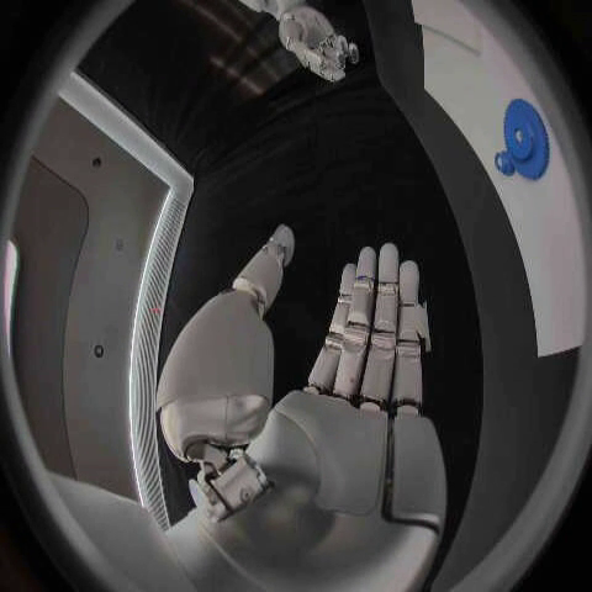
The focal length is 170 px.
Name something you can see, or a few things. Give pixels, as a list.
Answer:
- blue gear (526,121)

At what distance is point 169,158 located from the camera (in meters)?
1.188
